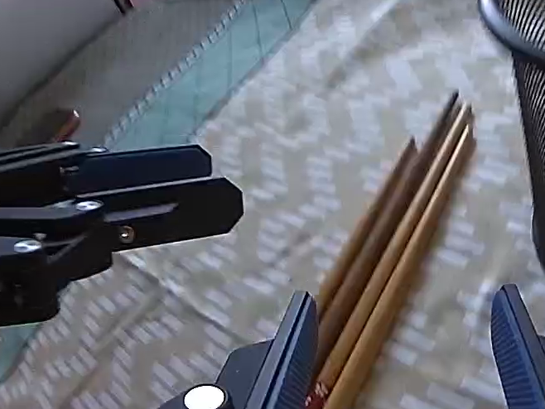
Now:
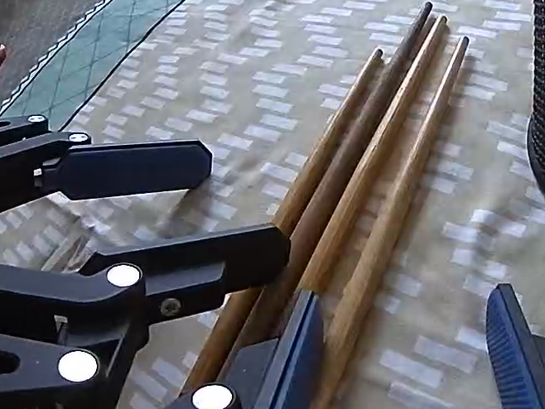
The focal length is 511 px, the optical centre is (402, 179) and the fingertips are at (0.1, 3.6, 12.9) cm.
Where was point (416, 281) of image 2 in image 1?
[431, 340]
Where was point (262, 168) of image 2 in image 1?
[313, 243]
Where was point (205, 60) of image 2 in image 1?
[264, 142]
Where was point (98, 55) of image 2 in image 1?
[168, 130]
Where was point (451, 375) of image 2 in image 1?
out of view
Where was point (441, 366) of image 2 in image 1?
[447, 408]
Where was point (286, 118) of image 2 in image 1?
[333, 199]
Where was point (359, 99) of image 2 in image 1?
[393, 182]
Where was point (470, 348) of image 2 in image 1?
[471, 394]
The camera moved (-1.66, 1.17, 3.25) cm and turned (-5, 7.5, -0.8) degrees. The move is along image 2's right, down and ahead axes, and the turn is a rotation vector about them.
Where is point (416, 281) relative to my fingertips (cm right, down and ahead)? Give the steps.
In image 1: (431, 340)
Lens distortion: small
With the camera's turn undone = (431, 340) rotated by (5, -7.5, 0.8) degrees = (362, 292)
Shift in x = 362 - 416 = -54 px
Pixels from centre = 362 - 402 = -40 px
Depth = (focal length · move right - pixels from centre · move ahead) / shift = (511 · (-1.66) - (-40) · 3.25) / (-54) = (-848.26 - (-130)) / (-54) = -718.26 / (-54) = 13.3 cm
Right of the camera = (x - centre x) · depth / focal length = (416 - 402) · 13.3 / 511 = 0.4 cm
Down from the camera = (y - centre y) · depth / focal length = (281 - 179) · 13.3 / 511 = 2.7 cm
From the fingertips = (right, down, depth) - fingertips = (0.4, 2.7, 13.3) - (0.1, 3.6, 12.9) = (0.3, -0.9, 0.4) cm
If I closed now, would that point be between the fingertips? maybe
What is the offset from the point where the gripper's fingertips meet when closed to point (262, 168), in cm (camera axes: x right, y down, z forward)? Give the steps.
In image 1: (313, 243)
Lens distortion: small
With the camera's turn undone = (313, 243) rotated by (5, -7.5, 0.8) degrees = (242, 198)
Shift in y = 198 - 168 = 30 px
Pixels from centre = 198 - 179 = 19 px
Depth = (focal length · move down - pixels from centre · move ahead) / shift = (511 · 1.17 - 19 · 3.25) / 30 = (597.87 - 61.75) / 30 = 536.12 / 30 = 17.9 cm
Right of the camera = (x - centre x) · depth / focal length = (262 - 402) · 17.9 / 511 = -4.9 cm
Down from the camera = (y - centre y) · depth / focal length = (168 - 179) · 17.9 / 511 = -0.4 cm
From the fingertips = (right, down, depth) - fingertips = (-4.9, -0.4, 17.9) - (0.1, 3.6, 12.9) = (-5.0, -4.0, 5.0) cm
If I closed now, would that point be between the fingertips? no
